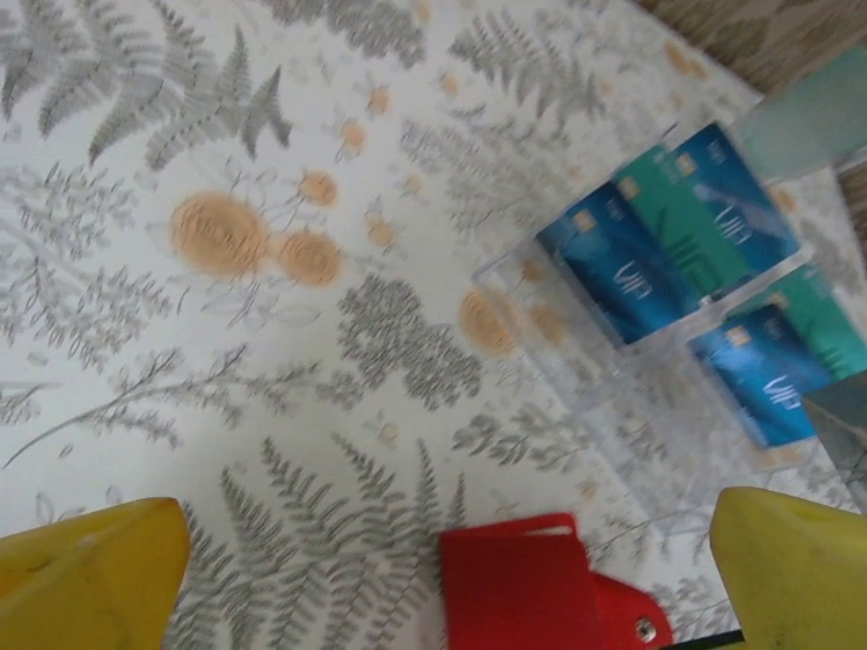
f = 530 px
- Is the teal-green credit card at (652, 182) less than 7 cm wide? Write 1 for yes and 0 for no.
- 1
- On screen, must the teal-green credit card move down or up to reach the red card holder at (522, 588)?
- Down.
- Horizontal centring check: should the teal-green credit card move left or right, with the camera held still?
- Left.
